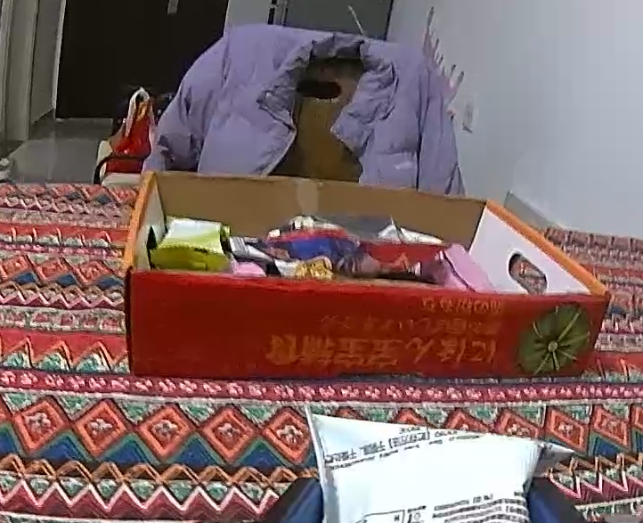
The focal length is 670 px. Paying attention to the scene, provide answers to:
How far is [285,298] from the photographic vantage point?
0.39 metres

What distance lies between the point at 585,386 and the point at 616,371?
5.0cm

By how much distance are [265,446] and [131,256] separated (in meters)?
0.14

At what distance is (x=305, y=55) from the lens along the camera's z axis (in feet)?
4.26

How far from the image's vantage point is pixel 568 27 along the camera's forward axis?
1.50m

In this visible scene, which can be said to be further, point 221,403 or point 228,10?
point 228,10

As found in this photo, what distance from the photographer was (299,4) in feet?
9.81

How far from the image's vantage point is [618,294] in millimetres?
653

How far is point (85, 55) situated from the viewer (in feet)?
14.75

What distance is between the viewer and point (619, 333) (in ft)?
1.83

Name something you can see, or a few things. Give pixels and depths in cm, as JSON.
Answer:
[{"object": "open red cardboard box", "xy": [360, 343], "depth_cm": 41.4}, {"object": "white snack packet", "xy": [422, 494], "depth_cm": 13.8}, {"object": "purple jacket", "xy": [231, 102], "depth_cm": 132.6}]

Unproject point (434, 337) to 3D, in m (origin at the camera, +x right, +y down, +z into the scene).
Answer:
(0.072, 0.049, 0.423)

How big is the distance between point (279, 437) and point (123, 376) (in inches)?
4.26

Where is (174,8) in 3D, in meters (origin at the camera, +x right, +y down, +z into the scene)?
(-1.103, -1.826, 4.503)

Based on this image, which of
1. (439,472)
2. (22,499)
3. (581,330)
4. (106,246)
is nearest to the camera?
(439,472)

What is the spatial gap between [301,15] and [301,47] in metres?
1.85

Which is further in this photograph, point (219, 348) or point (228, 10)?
point (228, 10)

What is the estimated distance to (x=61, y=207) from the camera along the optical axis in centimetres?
66.2
